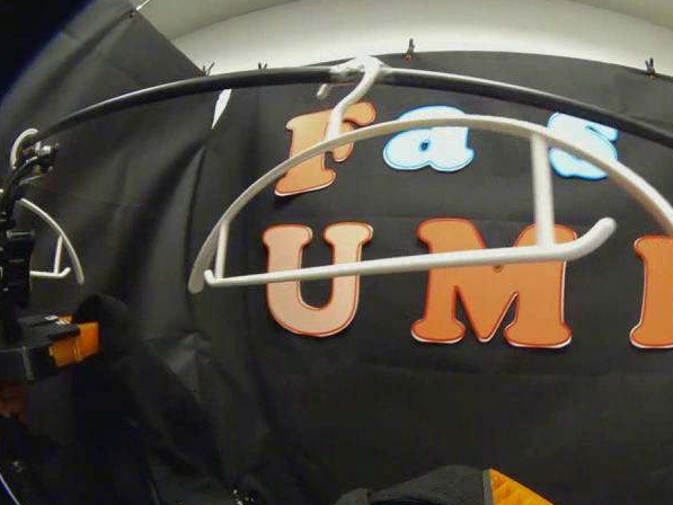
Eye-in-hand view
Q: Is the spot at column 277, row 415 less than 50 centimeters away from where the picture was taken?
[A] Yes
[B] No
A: B
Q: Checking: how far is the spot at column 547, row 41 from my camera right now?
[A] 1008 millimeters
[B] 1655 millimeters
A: A
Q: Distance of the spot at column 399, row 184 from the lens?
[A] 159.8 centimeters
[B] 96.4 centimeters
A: B
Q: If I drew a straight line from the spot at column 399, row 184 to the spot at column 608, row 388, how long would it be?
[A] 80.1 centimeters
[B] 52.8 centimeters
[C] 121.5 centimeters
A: A
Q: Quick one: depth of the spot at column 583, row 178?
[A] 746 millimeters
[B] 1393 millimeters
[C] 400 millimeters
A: A
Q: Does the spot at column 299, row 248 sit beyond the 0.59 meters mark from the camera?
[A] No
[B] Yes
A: B
